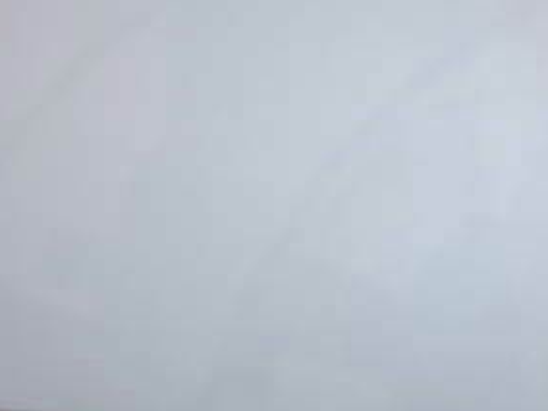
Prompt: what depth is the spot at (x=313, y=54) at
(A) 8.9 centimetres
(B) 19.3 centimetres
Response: (B)

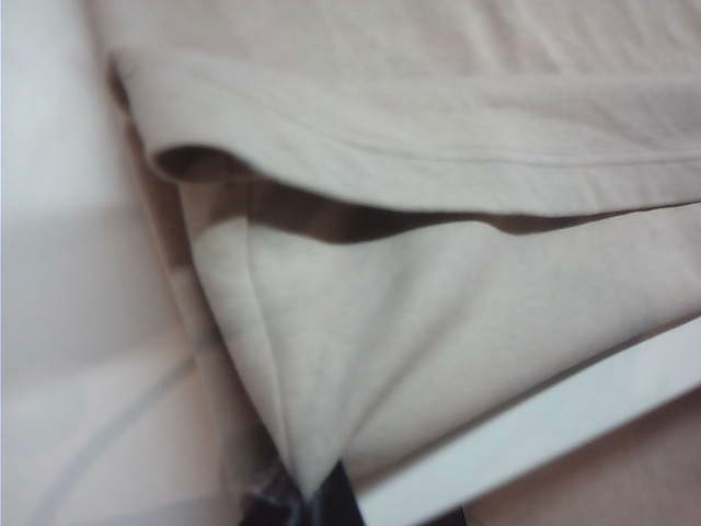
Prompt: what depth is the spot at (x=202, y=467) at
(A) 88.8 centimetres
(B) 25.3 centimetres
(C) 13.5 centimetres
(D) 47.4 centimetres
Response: (C)

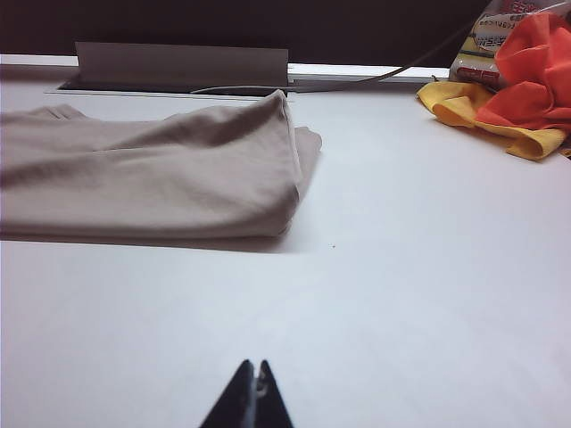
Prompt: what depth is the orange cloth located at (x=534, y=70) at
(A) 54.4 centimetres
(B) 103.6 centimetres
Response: (A)

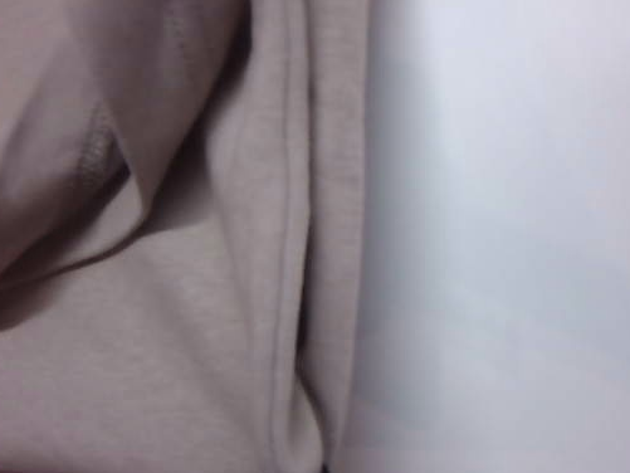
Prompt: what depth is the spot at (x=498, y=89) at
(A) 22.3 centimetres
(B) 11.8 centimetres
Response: (B)

